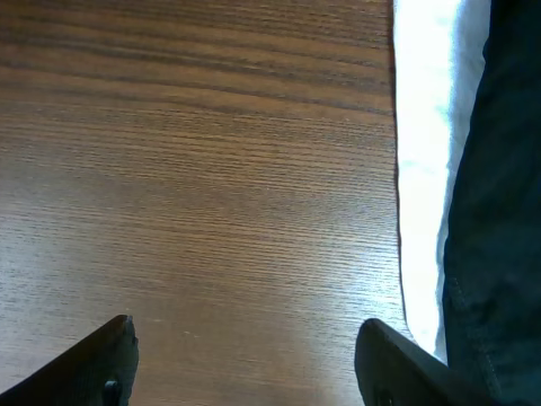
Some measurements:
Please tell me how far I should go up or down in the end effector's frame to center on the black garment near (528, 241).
2.2 centimetres down.
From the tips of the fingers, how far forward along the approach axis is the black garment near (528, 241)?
8.5 centimetres.
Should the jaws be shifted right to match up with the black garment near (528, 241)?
Yep.
